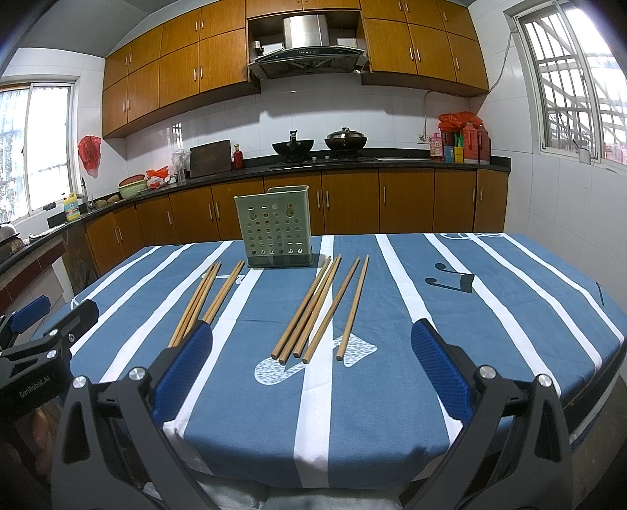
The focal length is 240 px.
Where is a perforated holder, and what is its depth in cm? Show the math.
Pixel: (275, 225)
Edges: (241, 229), (310, 225)
Span in the image = √((310 − 241)² + (229 − 225)²) = 69 px
True span ≈ 12.9 cm
Depth = focal length × true span / span in the image = 240 × 12.9 / 69 = 44.9 cm
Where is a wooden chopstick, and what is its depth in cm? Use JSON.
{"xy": [362, 277], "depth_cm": 39.3}
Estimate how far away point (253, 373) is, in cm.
22.7
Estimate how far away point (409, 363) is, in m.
0.221
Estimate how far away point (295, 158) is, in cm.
166.1
